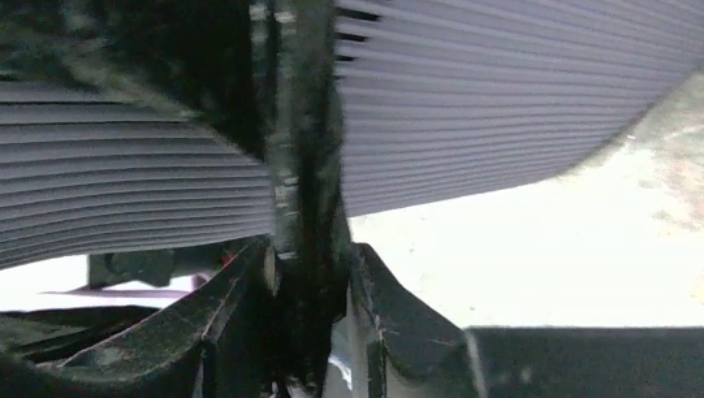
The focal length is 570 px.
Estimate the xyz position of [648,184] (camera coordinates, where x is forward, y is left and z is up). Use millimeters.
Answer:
(277, -143, 7)

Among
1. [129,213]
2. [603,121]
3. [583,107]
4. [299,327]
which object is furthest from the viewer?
[603,121]

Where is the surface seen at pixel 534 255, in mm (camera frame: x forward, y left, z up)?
(326, -103, -32)

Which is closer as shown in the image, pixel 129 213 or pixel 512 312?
pixel 129 213

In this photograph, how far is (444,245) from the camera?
374mm

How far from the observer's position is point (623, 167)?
0.934 feet

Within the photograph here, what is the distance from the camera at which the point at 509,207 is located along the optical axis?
1.102ft

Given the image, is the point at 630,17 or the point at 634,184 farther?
the point at 634,184

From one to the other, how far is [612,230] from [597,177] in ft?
0.092

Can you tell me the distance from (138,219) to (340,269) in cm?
6.6

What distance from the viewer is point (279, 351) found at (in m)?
0.126

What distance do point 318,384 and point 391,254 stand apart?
0.936 ft

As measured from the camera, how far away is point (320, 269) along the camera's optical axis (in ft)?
0.380

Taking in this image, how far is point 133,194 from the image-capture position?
0.147 meters

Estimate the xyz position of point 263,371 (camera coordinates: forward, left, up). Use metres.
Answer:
(0.131, 0.021, -0.040)

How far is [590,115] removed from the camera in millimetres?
233

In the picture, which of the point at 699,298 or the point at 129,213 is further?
the point at 699,298

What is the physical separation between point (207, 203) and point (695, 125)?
0.223 meters

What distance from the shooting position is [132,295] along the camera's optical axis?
50.9cm

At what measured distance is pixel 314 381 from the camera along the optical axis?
0.128 metres

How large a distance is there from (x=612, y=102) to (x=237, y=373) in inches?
7.61

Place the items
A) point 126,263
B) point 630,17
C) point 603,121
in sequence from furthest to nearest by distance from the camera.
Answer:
point 126,263
point 603,121
point 630,17
